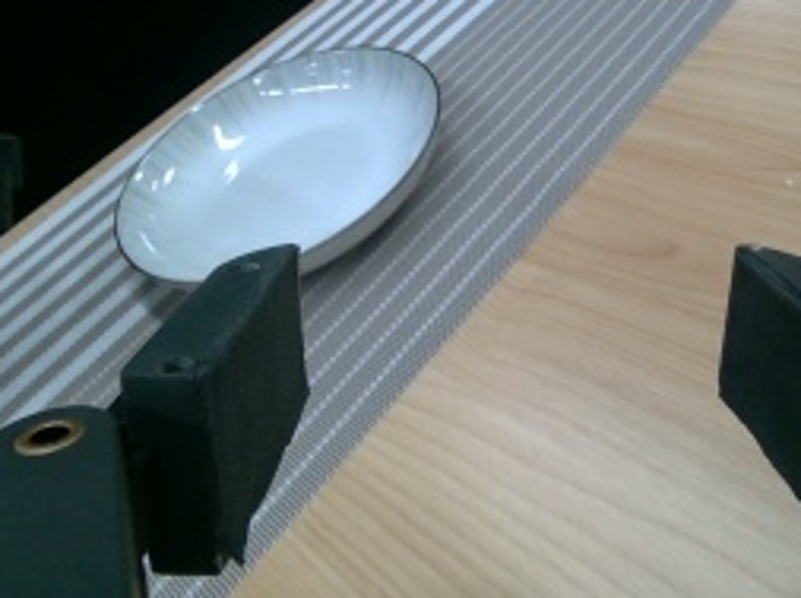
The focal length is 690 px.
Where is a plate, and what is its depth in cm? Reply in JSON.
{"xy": [283, 162], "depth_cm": 39.6}
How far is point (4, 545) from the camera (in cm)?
5.2
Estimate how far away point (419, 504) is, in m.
0.231
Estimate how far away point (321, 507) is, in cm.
24.1
